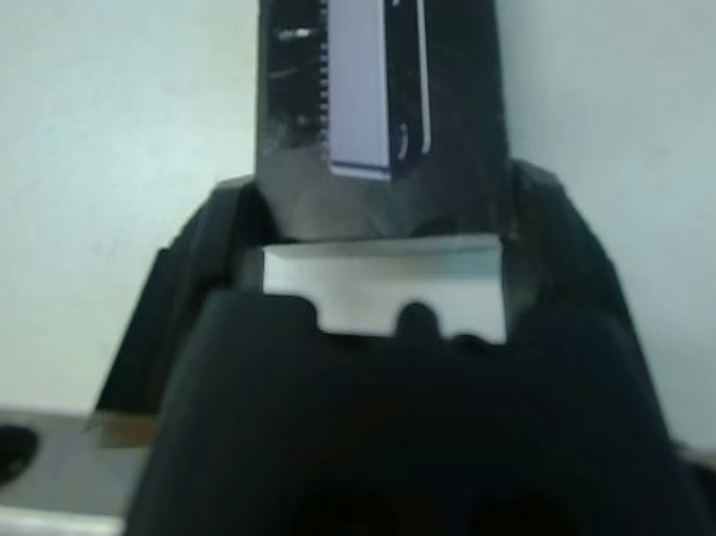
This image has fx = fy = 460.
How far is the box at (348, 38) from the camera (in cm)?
10.7
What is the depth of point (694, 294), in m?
0.133
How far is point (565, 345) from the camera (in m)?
0.055
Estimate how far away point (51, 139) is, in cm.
14.5
